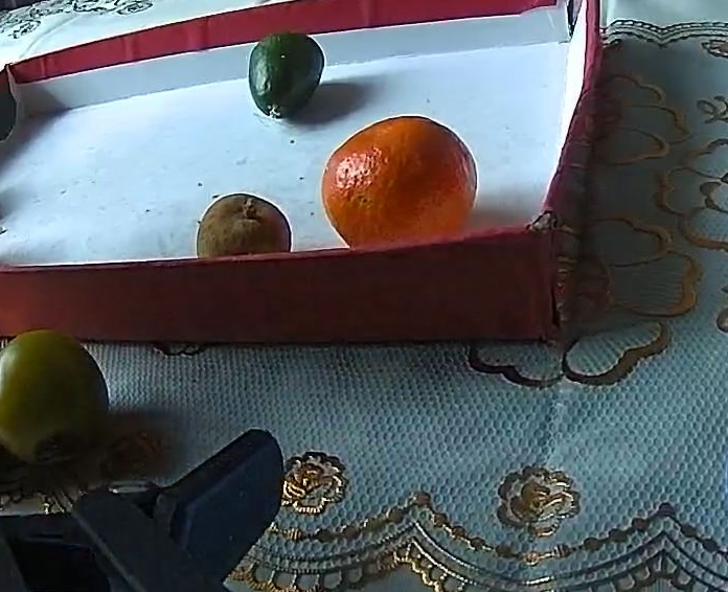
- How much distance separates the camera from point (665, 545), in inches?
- ~5.5 inches
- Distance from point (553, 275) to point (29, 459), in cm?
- ~14.2 centimetres
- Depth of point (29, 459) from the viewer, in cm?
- ~19.0 centimetres
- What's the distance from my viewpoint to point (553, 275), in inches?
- ~7.2 inches
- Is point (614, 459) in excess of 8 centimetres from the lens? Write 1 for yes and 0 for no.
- 1
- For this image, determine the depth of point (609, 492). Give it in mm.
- ~153 millimetres
